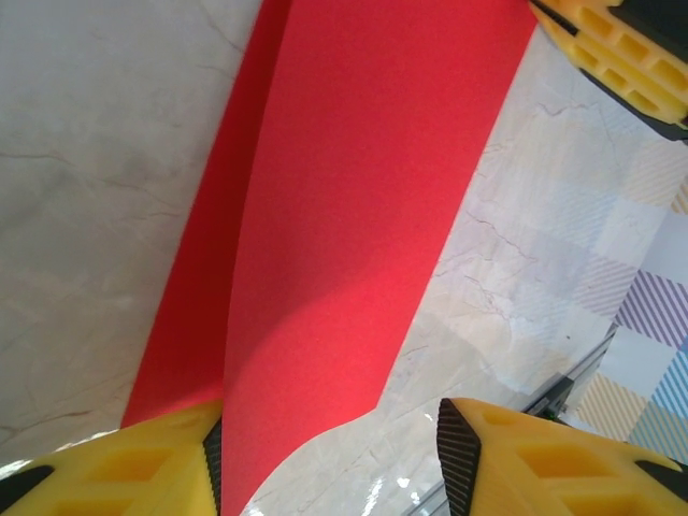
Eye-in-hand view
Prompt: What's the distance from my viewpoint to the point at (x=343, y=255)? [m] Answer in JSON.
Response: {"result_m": 0.116}

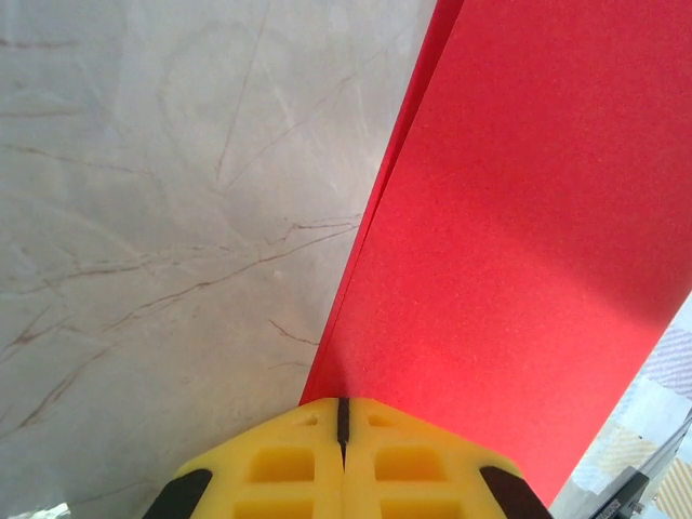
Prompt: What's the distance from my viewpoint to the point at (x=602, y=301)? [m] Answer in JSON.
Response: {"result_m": 0.102}

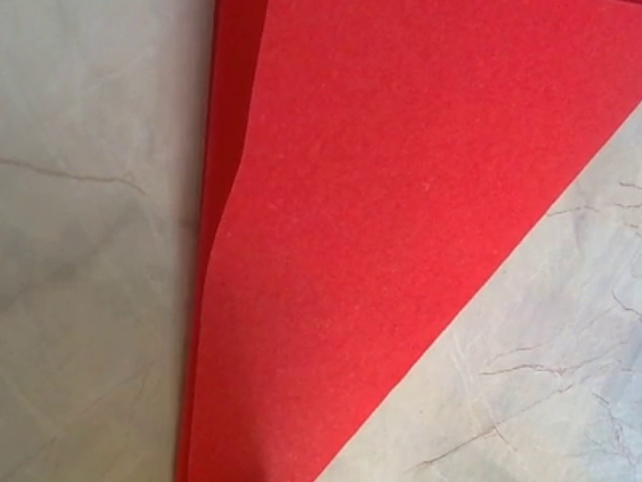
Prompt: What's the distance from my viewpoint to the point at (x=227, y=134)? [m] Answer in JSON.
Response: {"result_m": 0.065}

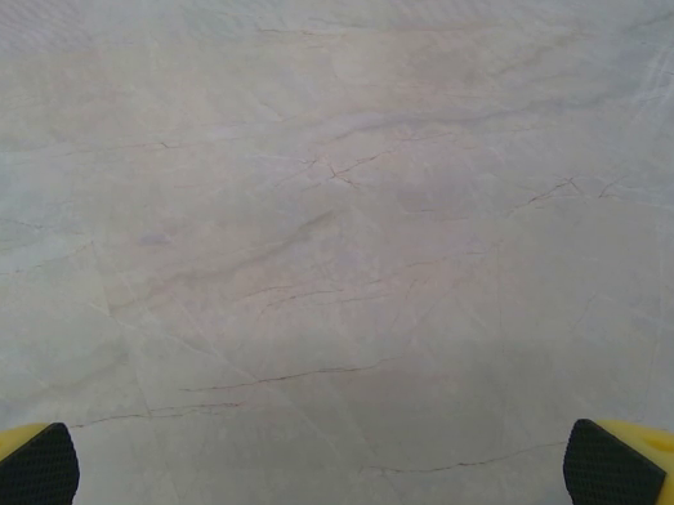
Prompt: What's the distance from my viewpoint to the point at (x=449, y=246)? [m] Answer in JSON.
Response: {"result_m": 0.199}

